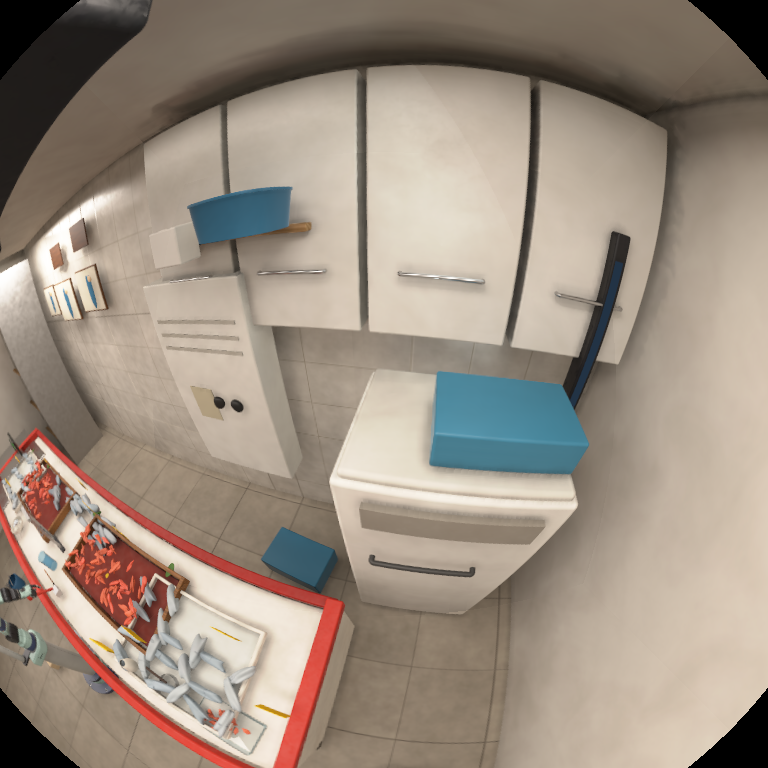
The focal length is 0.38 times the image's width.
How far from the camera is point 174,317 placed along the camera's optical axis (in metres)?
1.205

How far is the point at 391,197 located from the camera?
0.820 m

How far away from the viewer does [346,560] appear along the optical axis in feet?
6.756

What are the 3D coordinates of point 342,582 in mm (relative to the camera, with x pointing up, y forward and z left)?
(-1526, 1901, 319)

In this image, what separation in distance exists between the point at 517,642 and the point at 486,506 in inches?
65.09

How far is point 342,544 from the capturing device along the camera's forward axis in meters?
2.177

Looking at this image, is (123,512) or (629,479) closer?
(629,479)

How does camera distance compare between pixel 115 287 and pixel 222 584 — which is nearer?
pixel 222 584

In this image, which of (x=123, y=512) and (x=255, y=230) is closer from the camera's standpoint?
(x=255, y=230)

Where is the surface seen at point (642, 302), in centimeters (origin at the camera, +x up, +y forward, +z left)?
(34.3, 87.1, -108.8)

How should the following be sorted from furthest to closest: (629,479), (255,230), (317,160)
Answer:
(629,479) > (317,160) > (255,230)

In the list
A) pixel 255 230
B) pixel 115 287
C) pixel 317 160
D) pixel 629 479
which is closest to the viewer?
pixel 255 230

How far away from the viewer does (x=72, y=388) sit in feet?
7.763

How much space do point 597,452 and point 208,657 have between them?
2054mm

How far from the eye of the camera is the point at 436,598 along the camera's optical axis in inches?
55.48

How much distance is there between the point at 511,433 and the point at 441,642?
1.859m

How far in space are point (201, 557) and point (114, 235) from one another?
2.223 meters

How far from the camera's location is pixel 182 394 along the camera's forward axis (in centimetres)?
154.1

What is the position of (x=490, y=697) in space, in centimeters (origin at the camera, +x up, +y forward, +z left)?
(-212.2, 108.0, -72.1)

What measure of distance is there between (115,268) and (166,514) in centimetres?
231.1

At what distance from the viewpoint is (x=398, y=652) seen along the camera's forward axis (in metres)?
1.443

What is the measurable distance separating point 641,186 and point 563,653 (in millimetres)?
2020

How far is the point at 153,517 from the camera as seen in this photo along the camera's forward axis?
2130mm
